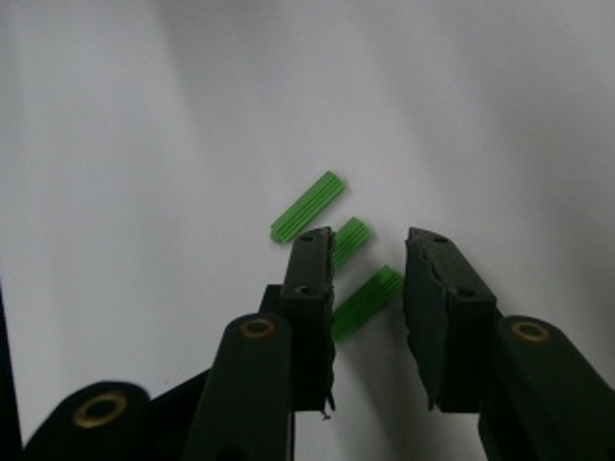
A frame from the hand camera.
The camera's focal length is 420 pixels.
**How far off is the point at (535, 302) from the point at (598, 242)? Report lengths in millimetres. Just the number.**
23

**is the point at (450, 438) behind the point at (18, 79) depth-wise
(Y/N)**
N.

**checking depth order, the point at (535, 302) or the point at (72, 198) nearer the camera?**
point at (535, 302)

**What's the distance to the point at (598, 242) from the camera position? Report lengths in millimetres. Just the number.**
105

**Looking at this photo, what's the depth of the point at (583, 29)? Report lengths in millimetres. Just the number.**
121

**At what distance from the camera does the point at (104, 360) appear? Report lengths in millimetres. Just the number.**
123

